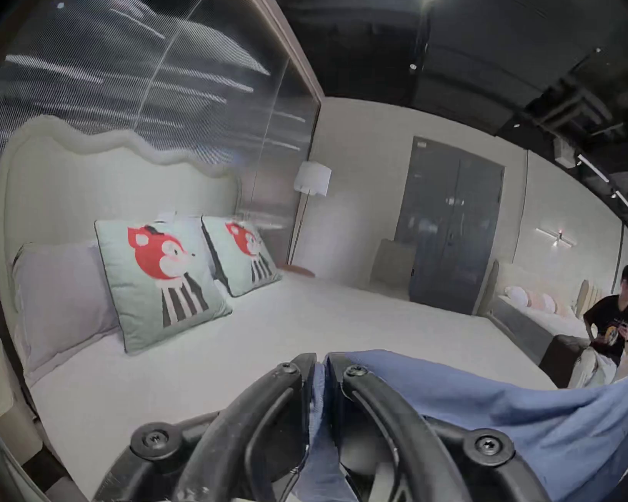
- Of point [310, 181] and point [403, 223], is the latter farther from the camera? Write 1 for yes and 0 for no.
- 1
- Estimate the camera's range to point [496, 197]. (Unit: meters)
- About 2.30 metres
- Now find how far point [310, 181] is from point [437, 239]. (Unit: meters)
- About 1.81 metres
